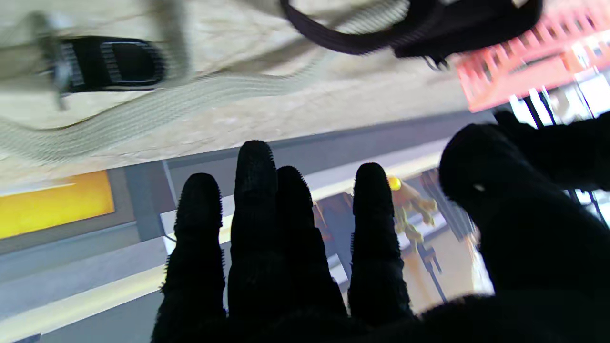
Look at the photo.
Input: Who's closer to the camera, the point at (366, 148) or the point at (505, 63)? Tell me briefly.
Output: Closer: the point at (505, 63)
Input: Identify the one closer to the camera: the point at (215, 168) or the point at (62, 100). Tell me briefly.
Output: The nearer one is the point at (62, 100).
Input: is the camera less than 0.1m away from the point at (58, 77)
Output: Nope.
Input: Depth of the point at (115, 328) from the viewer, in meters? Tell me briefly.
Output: Close to 0.304m.
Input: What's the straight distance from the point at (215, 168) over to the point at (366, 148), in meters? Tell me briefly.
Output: Best guess: 0.345m.
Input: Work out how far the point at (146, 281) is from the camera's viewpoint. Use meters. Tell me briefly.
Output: Roughly 0.336m from the viewpoint.
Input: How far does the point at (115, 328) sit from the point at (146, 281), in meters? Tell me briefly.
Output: Approximately 0.057m.
